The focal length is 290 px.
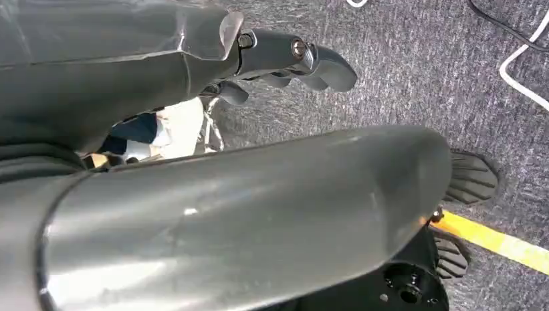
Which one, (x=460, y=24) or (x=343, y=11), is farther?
(x=343, y=11)

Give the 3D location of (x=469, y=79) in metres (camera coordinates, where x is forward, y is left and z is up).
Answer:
(0.474, -0.330, 0.128)

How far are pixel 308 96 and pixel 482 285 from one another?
0.548m

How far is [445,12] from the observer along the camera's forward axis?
47.4 centimetres

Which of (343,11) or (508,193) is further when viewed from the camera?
(343,11)

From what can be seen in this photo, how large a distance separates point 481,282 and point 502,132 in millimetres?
298

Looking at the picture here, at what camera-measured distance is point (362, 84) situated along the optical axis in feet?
2.022

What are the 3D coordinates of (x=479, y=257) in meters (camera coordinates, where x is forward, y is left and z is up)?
(0.529, -0.393, -0.196)

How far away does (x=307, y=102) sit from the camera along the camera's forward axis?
0.734 m

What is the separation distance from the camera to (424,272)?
25.8 cm

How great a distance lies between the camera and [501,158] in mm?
469

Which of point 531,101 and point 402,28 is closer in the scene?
point 531,101

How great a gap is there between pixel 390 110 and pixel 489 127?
0.175 m

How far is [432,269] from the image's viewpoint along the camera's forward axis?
0.264 meters

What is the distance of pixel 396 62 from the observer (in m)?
0.553

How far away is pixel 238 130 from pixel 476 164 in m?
0.687

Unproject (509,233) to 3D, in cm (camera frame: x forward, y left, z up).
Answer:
(48.7, -41.4, -13.7)

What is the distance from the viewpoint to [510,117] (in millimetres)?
446

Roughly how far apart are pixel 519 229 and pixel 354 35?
474 mm

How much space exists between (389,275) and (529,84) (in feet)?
1.279

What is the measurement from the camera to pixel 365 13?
57.1 cm
